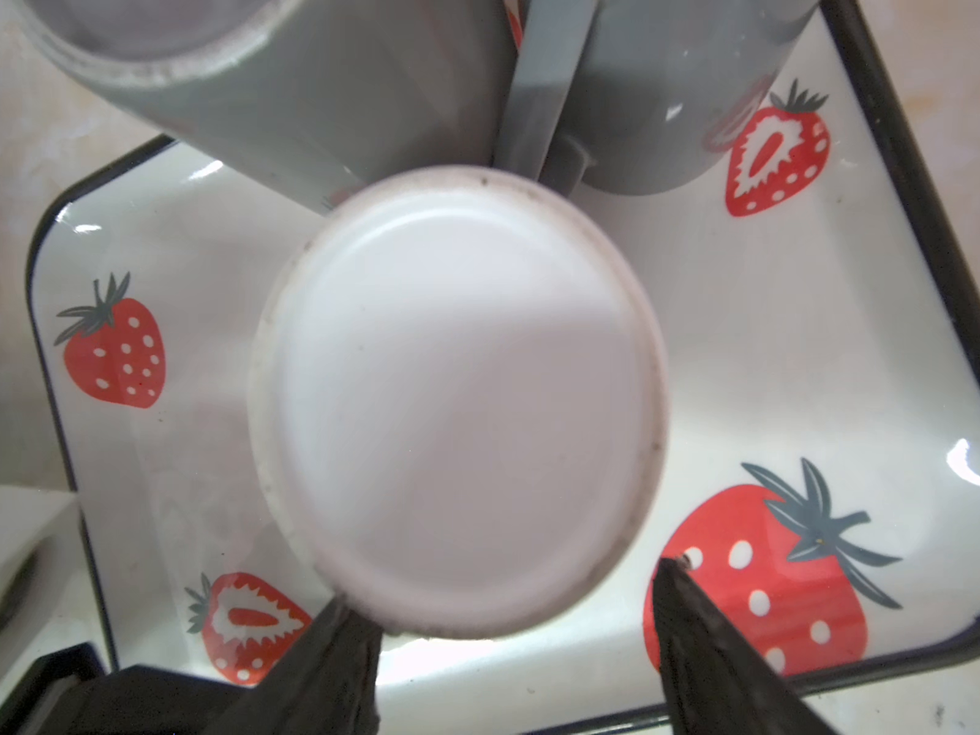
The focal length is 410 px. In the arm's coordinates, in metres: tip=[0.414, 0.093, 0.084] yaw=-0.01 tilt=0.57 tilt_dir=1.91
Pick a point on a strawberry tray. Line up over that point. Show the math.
Strawberry tray: at (898, 381)
Going straight down, the gripper lands at: (547, 498)
Error right in the picture: about 0.119 m
Error up in the picture: about 0.043 m
Picture right, in the arm's axes = (cos(yaw), sin(yaw)) = (cos(-0.01), sin(-0.01)) = (1.000, -0.010)
Picture up, in the arm's axes = (-sin(yaw), cos(yaw)) = (0.010, 1.000)
Move = error right * picture right + error up * picture up = 0.119 * (1.000, -0.010) + 0.043 * (0.010, 1.000) = (0.119, 0.042) m
Goal = tip + move = (0.414, 0.093) + (0.119, 0.042) = (0.533, 0.135) m
Length of the move = sqrt(0.119^2 + 0.042^2) = 0.126 m
Lined up to begin with (within 0.02 m)? 0.126 >= 0.02, so no
